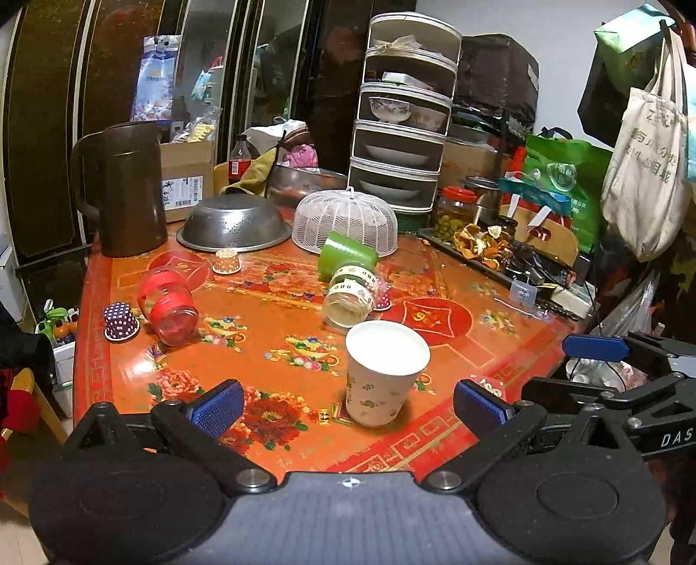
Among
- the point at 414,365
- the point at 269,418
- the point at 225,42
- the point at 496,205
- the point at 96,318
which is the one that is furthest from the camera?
the point at 225,42

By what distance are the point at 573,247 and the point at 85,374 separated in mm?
1179

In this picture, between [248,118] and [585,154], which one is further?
[248,118]

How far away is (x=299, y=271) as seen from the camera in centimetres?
54.5

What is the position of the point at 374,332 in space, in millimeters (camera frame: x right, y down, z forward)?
(23, 21, 282)

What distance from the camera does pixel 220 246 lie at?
575mm

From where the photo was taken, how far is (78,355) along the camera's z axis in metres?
0.29

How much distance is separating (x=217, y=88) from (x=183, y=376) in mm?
1181

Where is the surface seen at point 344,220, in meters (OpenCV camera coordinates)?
(-0.006, -0.160, 0.579)

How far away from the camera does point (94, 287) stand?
41.6 cm

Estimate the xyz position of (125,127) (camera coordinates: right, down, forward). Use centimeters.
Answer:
(-40.3, -32.8, 41.5)

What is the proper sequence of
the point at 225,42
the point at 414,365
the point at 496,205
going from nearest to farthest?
the point at 414,365, the point at 496,205, the point at 225,42

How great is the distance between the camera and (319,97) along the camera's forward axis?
1235 mm

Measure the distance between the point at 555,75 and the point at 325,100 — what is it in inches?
41.47

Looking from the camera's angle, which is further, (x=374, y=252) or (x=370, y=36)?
(x=370, y=36)

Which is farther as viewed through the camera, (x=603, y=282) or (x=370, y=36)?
(x=603, y=282)

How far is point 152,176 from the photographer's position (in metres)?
0.51

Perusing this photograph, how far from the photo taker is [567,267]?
0.56 metres

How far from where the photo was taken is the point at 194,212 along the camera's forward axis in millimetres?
594

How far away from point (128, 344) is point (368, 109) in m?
0.70

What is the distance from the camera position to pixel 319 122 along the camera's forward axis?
1.32 m

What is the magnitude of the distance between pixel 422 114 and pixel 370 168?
19.4cm

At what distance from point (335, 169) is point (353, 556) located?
1.64m
